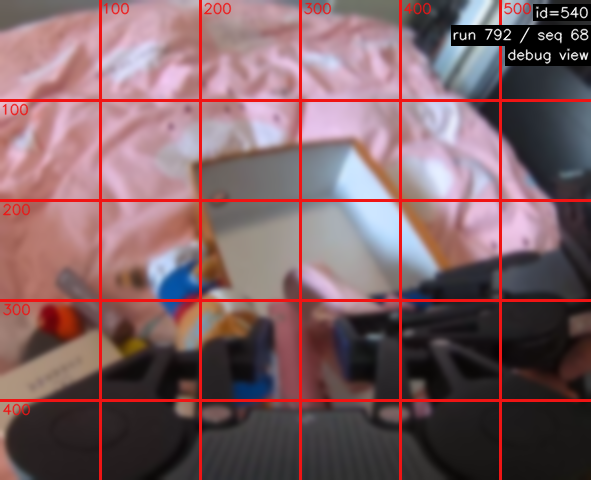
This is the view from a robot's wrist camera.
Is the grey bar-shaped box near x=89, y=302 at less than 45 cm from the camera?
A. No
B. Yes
B
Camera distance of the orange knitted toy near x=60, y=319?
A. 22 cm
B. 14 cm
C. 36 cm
A
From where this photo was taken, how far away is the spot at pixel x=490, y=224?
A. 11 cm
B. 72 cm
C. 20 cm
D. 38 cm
D
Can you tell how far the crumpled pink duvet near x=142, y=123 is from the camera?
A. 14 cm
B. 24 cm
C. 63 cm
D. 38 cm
D
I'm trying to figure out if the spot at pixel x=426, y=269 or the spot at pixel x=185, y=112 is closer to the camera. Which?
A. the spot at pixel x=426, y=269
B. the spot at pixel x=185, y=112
A
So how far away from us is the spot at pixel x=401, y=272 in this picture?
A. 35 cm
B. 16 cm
A
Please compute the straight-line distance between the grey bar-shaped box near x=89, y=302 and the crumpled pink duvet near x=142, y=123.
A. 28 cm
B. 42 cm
A
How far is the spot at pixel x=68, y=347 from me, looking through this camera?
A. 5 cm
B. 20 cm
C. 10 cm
B
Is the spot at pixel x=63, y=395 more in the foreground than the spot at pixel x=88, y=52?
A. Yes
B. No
A
